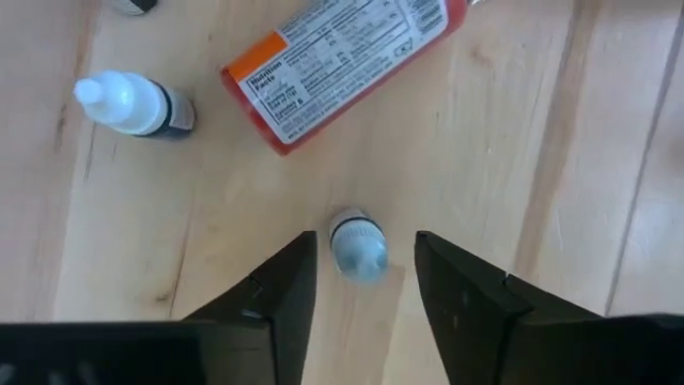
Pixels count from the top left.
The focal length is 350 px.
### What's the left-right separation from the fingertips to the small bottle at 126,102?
6.7 centimeters to the left

